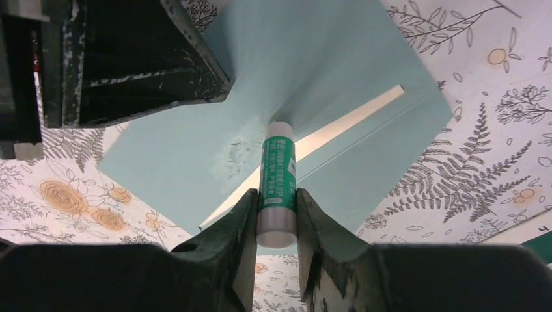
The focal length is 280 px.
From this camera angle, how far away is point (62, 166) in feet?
0.731

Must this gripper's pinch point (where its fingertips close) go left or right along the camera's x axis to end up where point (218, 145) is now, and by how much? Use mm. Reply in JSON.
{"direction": "left", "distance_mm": 41}

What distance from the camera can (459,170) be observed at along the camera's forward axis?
18.6 cm

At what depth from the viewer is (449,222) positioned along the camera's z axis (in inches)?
8.39

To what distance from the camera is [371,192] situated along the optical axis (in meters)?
0.204

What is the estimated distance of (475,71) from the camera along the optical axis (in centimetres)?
14.9

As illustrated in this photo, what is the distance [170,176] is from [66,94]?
0.421 feet

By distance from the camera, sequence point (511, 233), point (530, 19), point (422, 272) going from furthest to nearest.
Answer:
point (511, 233), point (530, 19), point (422, 272)

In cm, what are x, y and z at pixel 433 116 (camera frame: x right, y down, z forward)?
(9.2, -2.6, 16.6)

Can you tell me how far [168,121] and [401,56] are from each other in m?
0.148

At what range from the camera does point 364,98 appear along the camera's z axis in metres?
0.165

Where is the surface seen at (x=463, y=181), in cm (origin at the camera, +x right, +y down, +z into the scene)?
(12.6, 1.5, 19.0)

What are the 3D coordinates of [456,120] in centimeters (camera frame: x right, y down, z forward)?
(10.6, -2.3, 16.6)

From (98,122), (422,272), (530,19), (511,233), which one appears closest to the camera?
(422,272)

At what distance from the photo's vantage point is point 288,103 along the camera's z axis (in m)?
0.171

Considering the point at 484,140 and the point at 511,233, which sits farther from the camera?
the point at 511,233

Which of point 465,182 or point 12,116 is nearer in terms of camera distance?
point 12,116

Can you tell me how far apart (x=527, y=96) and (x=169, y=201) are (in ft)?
0.824

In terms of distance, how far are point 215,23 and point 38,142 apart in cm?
10.0

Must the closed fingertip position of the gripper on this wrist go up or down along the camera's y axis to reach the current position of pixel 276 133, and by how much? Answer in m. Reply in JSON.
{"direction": "up", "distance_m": 0.033}

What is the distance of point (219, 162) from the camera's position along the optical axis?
8.02 inches

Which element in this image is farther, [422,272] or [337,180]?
[337,180]

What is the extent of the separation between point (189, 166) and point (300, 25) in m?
0.125

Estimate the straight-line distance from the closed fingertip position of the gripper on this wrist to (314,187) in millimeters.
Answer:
64

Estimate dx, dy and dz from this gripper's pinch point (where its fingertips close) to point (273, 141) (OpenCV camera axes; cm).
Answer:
(-0.2, -2.8, 0.9)

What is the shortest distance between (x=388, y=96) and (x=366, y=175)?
59 millimetres

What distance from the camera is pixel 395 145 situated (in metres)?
0.180
